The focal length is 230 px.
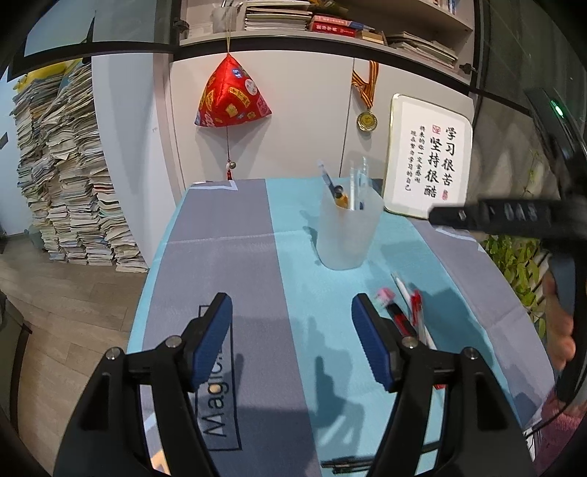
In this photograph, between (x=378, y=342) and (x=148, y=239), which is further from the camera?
(x=148, y=239)

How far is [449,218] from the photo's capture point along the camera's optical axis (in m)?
0.148

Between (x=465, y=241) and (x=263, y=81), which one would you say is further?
(x=263, y=81)

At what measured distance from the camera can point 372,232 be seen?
260 mm

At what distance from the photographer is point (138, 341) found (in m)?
0.185

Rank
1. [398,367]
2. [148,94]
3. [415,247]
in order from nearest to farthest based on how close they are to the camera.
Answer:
[398,367] → [415,247] → [148,94]

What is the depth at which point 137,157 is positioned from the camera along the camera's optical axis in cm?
51.3

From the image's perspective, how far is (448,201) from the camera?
1.222 feet

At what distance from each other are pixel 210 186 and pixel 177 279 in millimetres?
248

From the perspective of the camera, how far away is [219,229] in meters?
0.338

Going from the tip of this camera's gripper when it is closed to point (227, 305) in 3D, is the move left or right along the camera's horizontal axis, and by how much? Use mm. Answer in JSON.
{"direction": "left", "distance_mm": 33}

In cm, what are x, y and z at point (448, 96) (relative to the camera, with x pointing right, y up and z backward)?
(53.4, 49.8, -52.8)

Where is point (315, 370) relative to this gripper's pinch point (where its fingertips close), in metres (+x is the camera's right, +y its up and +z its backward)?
(0.020, -0.090, -0.058)

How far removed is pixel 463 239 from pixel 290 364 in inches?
15.38

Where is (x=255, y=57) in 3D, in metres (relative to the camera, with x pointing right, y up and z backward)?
(-0.104, 0.481, -0.445)

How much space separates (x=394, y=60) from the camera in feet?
1.563

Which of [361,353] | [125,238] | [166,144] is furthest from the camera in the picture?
[125,238]

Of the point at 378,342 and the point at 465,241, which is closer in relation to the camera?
the point at 378,342

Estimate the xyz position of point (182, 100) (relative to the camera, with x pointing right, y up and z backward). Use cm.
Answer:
(-31.9, 39.2, -48.9)

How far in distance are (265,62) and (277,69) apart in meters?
0.040

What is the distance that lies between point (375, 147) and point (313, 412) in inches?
28.37

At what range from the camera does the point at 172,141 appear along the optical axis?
563mm

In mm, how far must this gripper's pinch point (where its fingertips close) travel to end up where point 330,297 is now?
137

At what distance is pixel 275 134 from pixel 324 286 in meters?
0.504

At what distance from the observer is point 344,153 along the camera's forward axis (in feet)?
2.184

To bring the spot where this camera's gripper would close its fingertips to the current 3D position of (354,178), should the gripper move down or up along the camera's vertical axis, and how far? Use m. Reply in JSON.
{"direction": "up", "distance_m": 0.110}

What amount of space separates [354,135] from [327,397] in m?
0.672
